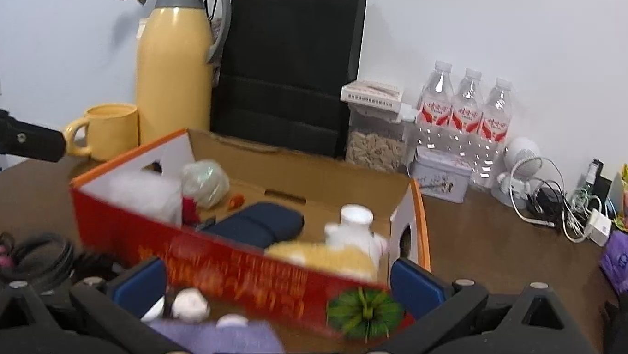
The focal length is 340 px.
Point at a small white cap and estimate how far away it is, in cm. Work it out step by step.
Position in the image: (352, 213)
Endpoints: (340, 213), (373, 216)
Size in pixels = sqrt((373 - 340)**2 + (216 - 213)**2) = 33 px
Actual size ~ 4.2 cm
Depth = focal length * actual size / size in pixels = 340 * 4.2 / 33 = 43.3 cm
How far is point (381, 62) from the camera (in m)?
0.63
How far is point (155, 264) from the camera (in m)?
0.12
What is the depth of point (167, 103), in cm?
53.9
